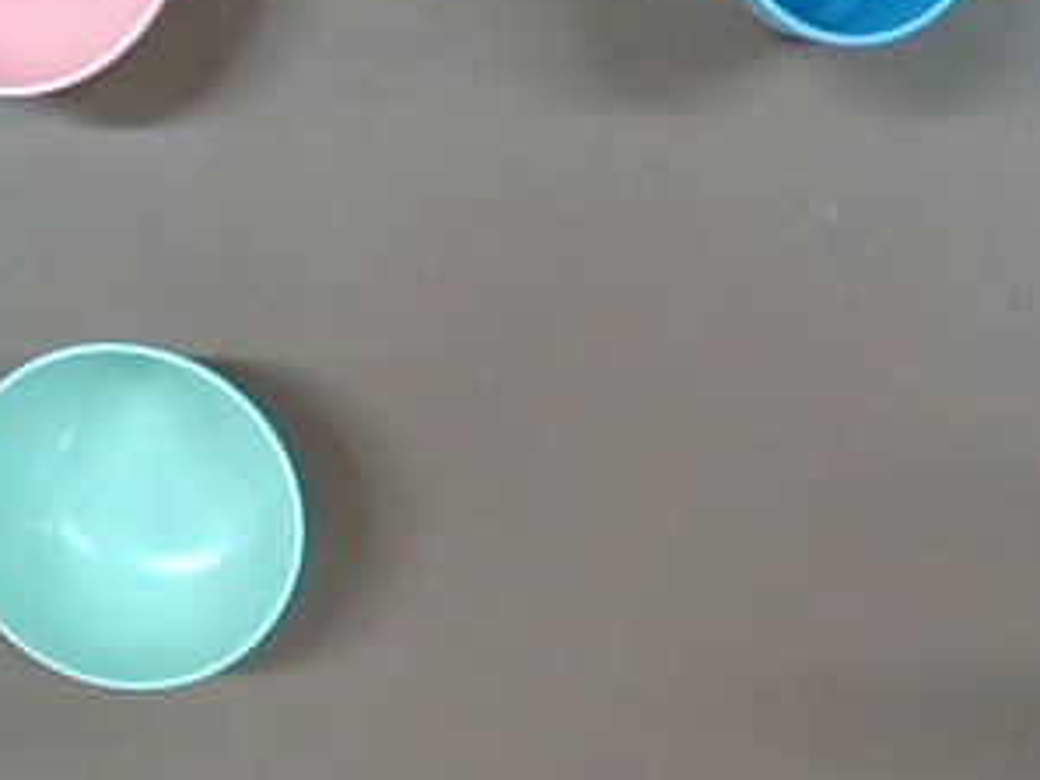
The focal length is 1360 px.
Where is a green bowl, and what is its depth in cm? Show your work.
Pixel: (120, 498)
Endpoints: (124, 344), (124, 687)
Size in the image = 687 - 344 = 343 px
Actual size ≈ 12.3 cm
Distance = focal length * actual size / size in the image = 1360 * 12.3 / 343 = 48.8 cm
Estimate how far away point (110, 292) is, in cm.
47.6
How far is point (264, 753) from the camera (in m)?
0.52
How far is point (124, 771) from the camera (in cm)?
52.5
